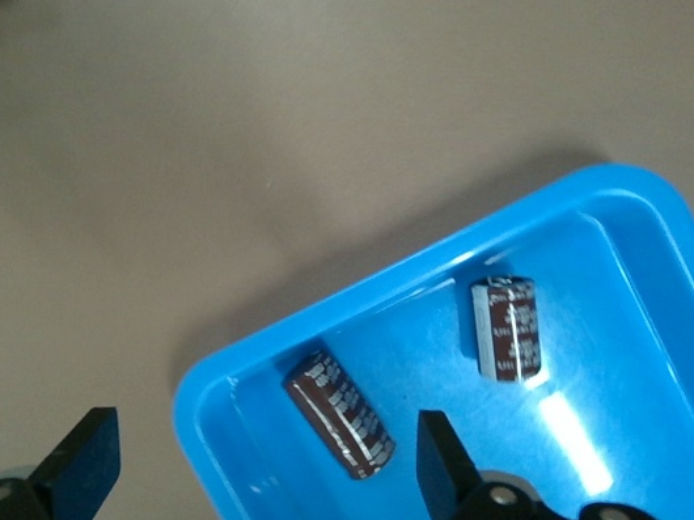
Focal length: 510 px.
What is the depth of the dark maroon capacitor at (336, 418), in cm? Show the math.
Real size ≈ 2.8 cm
Edges: (317, 433), (363, 398)
Size in the image = √((363 - 317)² + (433 - 398)²) = 58 px
Distance from the camera = focal length · real size / size in the image = 510 · 2.8 / 58 = 24.6 cm
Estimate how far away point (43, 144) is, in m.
0.274
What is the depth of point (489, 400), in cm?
26.7
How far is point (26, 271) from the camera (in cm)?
28.2
